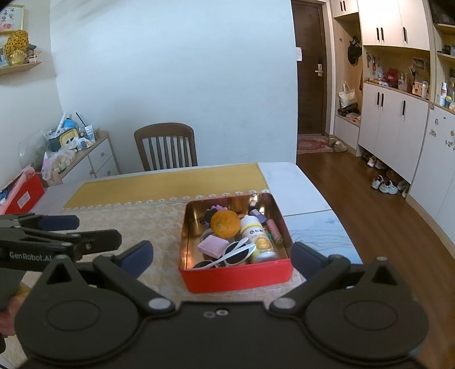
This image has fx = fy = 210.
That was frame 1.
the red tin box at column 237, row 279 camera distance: 30.4 cm
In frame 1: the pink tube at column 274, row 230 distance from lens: 39.9 cm
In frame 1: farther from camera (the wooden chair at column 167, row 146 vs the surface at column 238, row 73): the wooden chair at column 167, row 146
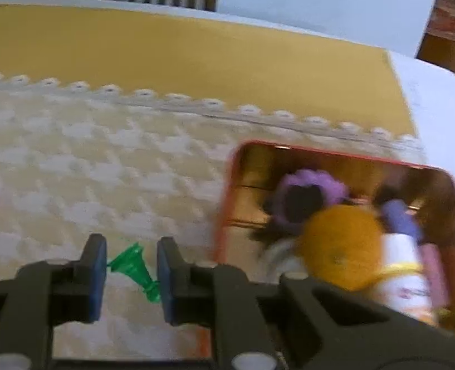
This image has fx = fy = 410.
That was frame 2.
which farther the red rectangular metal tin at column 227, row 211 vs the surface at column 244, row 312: the red rectangular metal tin at column 227, row 211
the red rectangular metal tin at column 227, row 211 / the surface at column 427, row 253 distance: 17.1 cm
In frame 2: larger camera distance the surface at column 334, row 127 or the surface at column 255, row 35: the surface at column 255, row 35
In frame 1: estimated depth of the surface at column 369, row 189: 172.3 cm
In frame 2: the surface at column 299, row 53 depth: 47.8 cm
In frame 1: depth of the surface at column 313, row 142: 270.5 cm
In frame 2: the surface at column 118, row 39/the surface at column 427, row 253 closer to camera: the surface at column 427, row 253
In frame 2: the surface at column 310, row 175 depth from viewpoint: 28.7 cm
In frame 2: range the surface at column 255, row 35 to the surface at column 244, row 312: 46.4 cm
